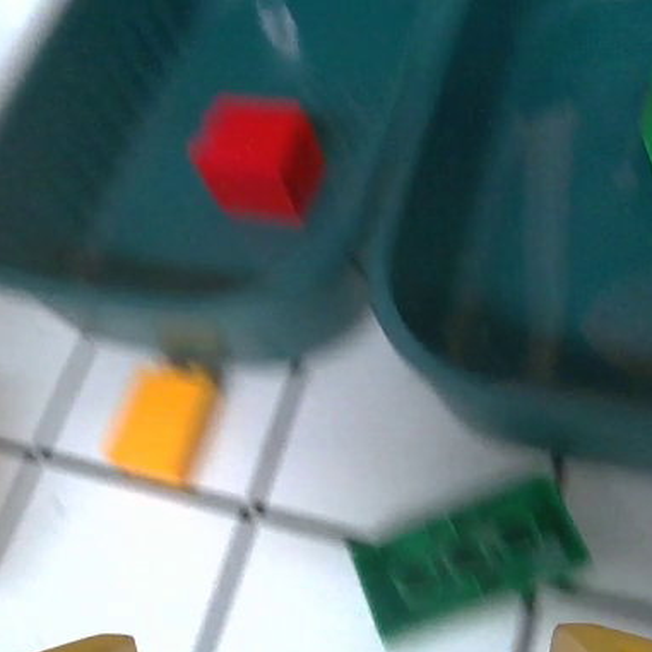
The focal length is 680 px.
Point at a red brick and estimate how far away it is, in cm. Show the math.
Location: (259, 158)
Opposite edges: (190, 155), (321, 164)
Size in pixels = sqrt((321 - 190)^2 + (164 - 155)^2) = 131 px
Actual size ≈ 5.4 cm
Distance = focal length * actual size / size in pixels = 680 * 5.4 / 131 = 28.0 cm
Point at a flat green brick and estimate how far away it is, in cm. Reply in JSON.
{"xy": [464, 557], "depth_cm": 19.8}
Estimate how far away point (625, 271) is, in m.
0.239
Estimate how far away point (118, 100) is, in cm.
31.3
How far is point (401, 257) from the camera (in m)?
0.199
